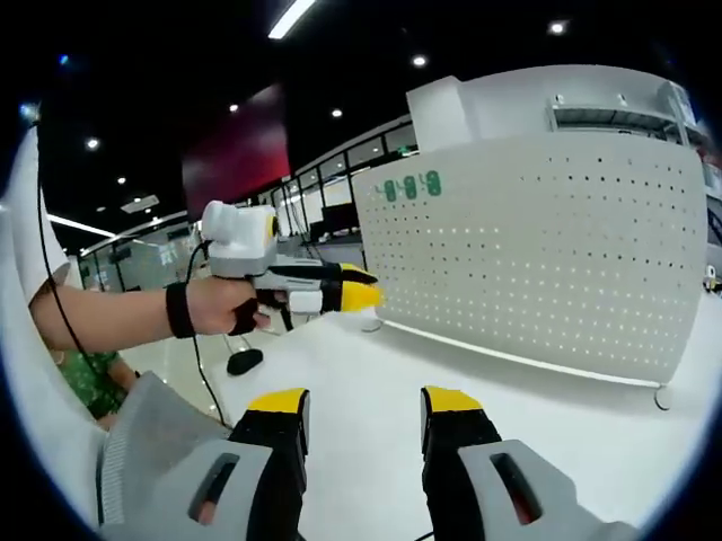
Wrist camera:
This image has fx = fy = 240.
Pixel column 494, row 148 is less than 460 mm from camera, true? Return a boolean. True
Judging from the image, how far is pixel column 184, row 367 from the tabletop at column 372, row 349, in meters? My estimate is 2.606 m.
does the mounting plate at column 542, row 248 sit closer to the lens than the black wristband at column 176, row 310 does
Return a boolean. False
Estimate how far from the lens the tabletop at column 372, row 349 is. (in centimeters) Around 49.7 cm.
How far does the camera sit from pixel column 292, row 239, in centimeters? Maybe 506.0 cm.
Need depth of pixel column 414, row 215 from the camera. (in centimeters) Looks like 43.3 cm.
